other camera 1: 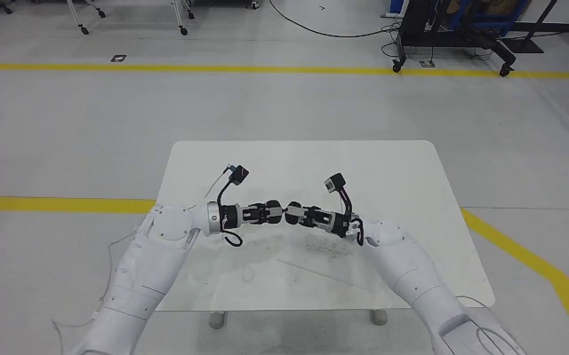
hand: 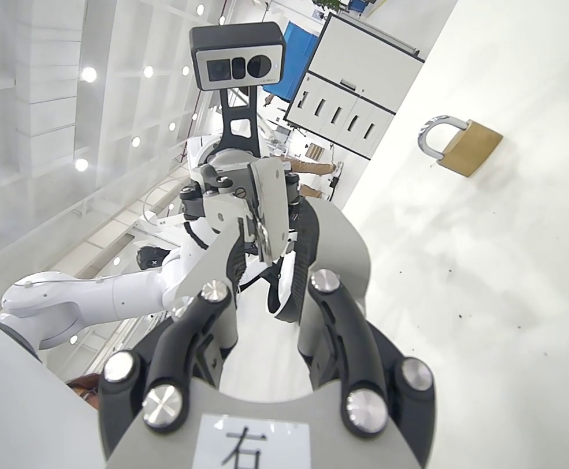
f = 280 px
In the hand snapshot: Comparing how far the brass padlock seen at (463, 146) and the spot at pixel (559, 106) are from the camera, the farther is the brass padlock seen at (463, 146).
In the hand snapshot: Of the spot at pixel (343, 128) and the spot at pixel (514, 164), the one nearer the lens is the spot at pixel (514, 164).
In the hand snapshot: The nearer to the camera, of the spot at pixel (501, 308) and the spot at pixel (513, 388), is the spot at pixel (513, 388).
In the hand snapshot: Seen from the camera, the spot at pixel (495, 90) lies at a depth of 26.8 centimeters.
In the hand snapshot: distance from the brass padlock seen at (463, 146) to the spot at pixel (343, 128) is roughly 197.2 centimeters
